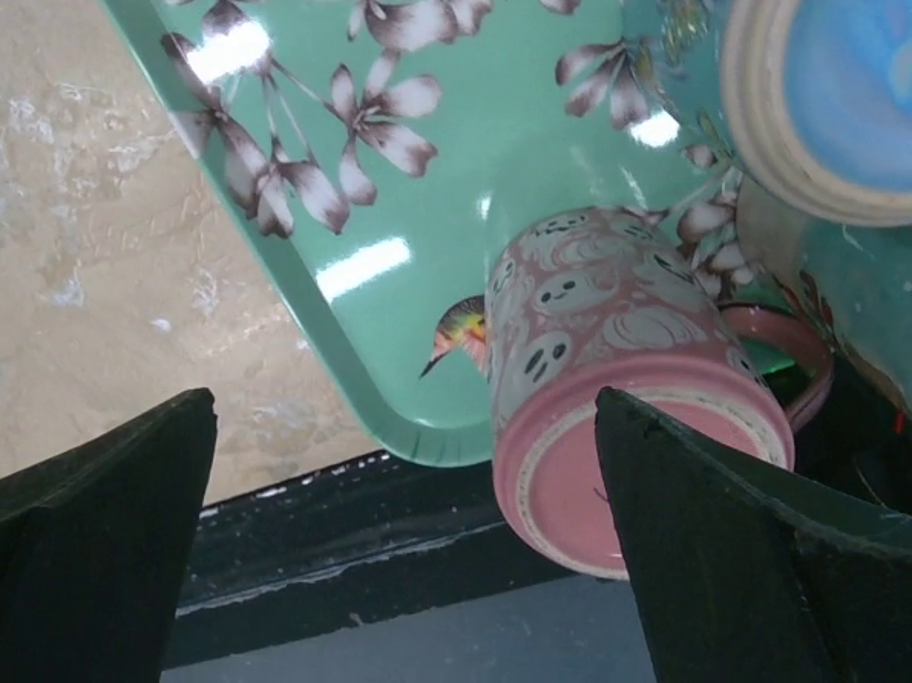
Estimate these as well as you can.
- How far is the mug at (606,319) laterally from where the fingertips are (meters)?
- 0.059 m to the right
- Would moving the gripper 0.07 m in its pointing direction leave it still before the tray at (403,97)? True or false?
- true
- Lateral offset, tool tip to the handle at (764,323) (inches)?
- 5.7 in to the right
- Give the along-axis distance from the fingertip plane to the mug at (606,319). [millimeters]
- 51 mm
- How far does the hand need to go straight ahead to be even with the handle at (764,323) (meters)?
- 0.100 m
